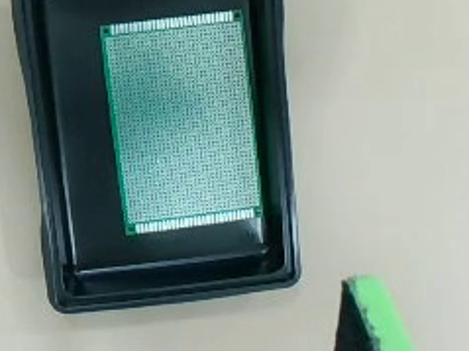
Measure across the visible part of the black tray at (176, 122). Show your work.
True span ~ 13.4 cm
Opposite edges: (34, 138), (288, 110)
Span in the image = sqrt((288 - 34)**2 + (138 - 110)**2) = 256 px
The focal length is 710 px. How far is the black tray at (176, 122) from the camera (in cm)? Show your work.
Depth = focal length * true span / span in the image = 710 * 13.4 / 256 = 37.2 cm
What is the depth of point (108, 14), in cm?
38.6
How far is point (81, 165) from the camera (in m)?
0.391
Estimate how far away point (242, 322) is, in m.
0.409
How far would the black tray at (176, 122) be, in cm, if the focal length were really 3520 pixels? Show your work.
Depth = focal length * true span / span in the image = 3520 * 13.4 / 256 = 184.2 cm
